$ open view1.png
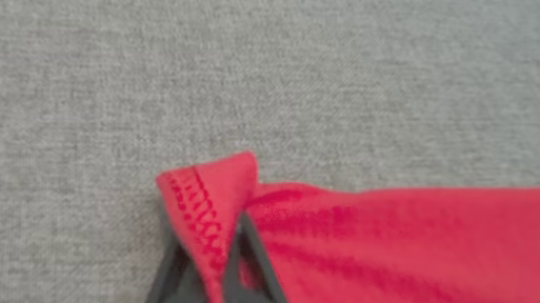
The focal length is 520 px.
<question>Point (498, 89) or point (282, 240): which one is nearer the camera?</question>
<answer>point (282, 240)</answer>
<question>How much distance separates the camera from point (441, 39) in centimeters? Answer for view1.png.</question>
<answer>16.2</answer>
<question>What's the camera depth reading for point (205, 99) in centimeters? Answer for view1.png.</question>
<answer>12.3</answer>
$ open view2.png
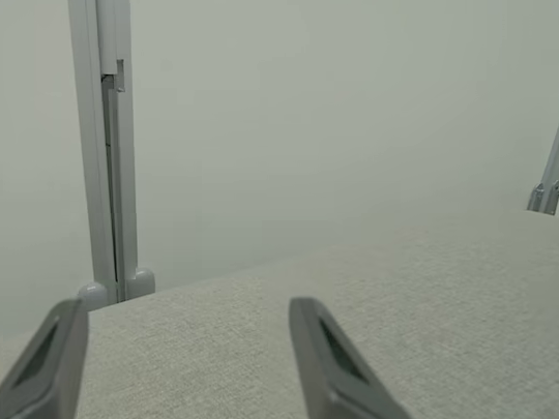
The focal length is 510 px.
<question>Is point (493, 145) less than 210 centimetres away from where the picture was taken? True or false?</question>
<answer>True</answer>
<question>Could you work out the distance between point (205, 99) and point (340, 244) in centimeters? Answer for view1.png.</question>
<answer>4.6</answer>
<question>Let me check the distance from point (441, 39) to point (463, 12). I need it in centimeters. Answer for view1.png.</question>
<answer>2.2</answer>
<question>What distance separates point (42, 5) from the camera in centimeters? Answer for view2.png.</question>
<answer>50.1</answer>
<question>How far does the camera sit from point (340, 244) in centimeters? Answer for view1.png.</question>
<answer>10.8</answer>
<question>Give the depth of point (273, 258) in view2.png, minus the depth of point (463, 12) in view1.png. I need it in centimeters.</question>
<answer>63.5</answer>
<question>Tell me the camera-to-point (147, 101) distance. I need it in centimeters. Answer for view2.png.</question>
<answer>61.0</answer>
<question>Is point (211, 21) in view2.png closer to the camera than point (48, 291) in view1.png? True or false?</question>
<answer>False</answer>
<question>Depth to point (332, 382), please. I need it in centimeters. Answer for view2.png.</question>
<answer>8.1</answer>
